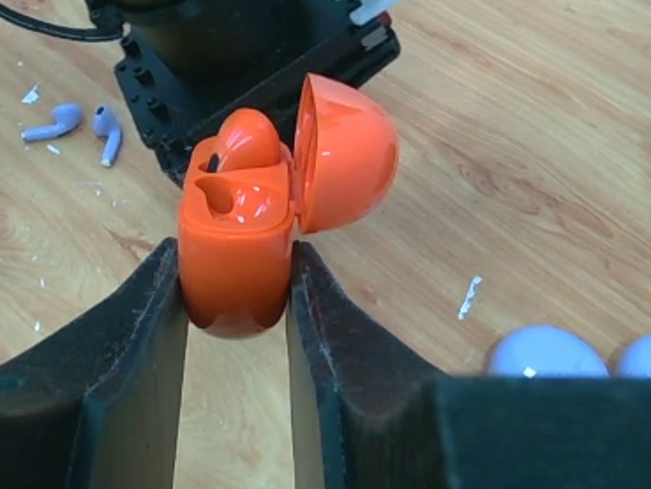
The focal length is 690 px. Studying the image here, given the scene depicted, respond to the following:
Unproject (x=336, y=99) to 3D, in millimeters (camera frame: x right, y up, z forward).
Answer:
(2, 26, 120)

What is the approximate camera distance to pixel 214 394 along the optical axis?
11.31 inches

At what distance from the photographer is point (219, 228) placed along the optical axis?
0.112 meters

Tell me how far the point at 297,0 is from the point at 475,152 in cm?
17.9

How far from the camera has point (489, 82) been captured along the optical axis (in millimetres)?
415

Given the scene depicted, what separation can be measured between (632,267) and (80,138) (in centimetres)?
28.7

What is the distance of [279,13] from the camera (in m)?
0.223

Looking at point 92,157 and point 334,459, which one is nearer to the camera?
point 334,459

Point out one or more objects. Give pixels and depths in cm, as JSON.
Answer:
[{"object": "charging case", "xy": [239, 235], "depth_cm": 11.2}]

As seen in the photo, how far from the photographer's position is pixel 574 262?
35.0 cm

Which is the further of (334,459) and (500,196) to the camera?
(500,196)

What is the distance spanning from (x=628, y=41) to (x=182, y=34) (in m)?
0.353

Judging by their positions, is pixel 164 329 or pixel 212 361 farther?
pixel 212 361

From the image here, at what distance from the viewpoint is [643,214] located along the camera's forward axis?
1.224 ft

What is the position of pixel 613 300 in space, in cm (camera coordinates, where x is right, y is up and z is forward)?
(13.5, -2.6, 34.1)

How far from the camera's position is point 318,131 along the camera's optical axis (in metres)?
0.112

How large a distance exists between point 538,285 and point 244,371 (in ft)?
0.483

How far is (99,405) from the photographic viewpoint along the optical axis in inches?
2.70
